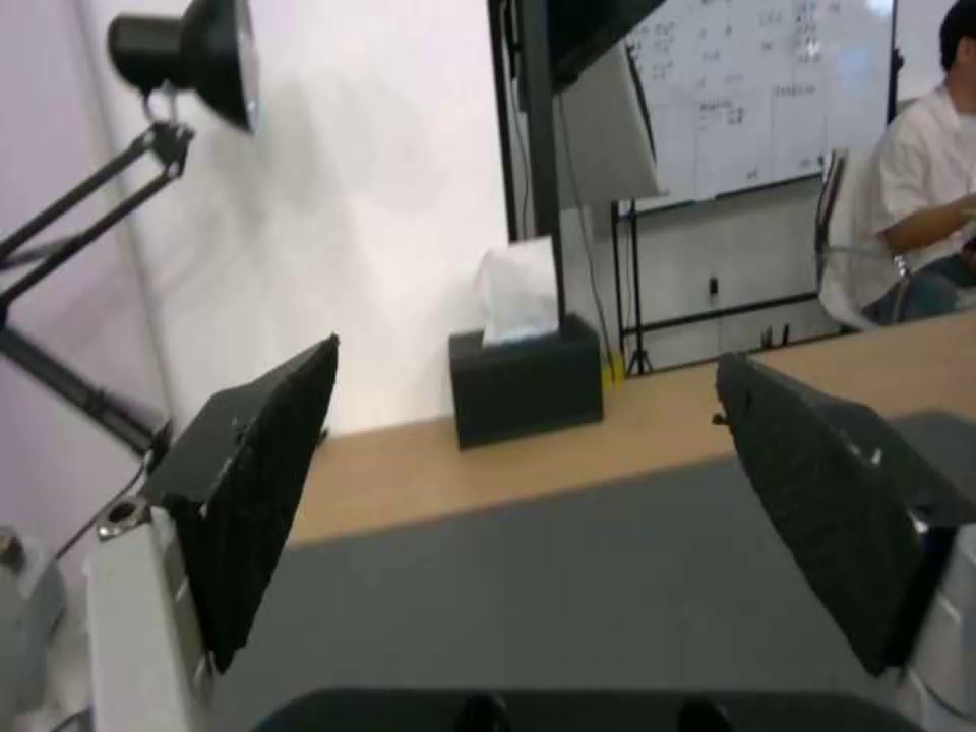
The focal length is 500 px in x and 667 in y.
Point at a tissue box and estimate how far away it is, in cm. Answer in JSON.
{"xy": [540, 384], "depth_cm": 66.0}
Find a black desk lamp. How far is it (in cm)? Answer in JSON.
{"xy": [201, 52], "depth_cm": 50.1}
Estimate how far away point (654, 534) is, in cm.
44.9
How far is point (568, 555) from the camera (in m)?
0.444
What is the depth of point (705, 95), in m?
2.683
